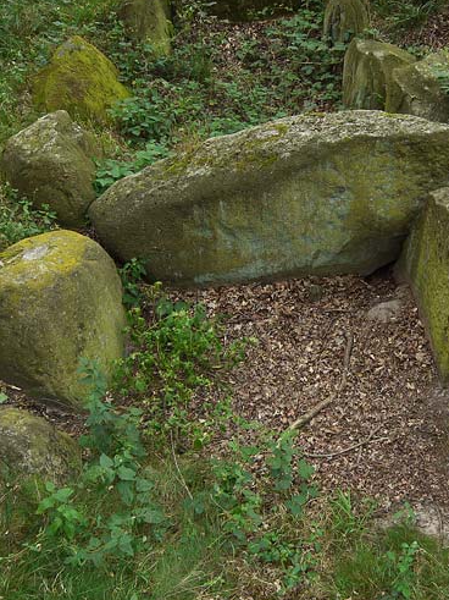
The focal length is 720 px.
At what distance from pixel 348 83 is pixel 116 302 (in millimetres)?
2798

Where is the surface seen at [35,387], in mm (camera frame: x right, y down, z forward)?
(-912, 428, 3565)

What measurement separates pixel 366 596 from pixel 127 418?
1.30m

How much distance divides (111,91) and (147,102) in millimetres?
271

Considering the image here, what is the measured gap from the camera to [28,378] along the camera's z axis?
11.6ft

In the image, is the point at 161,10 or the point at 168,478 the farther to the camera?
the point at 161,10

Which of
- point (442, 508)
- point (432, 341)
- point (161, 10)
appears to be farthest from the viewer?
point (161, 10)

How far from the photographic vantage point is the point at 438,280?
3594 mm

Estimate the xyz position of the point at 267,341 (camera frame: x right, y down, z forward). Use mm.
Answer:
(242, 231, 4008)

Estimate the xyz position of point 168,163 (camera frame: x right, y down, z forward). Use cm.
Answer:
(-32, -79, 425)

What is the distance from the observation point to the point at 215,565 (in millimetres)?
2867

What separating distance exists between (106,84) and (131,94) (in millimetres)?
255

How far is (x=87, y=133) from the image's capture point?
4848 millimetres

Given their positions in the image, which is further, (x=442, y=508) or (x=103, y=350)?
(x=103, y=350)

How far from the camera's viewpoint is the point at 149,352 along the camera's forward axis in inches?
151

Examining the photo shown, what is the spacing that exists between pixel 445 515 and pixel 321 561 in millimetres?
582

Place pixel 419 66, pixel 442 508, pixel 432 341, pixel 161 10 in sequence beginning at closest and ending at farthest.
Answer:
pixel 442 508 → pixel 432 341 → pixel 419 66 → pixel 161 10

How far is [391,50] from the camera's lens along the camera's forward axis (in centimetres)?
529

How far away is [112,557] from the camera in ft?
9.44

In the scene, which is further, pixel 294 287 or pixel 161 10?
pixel 161 10

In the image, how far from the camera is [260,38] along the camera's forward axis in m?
6.56

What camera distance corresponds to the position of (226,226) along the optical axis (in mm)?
4116

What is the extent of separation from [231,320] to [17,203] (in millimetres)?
1552
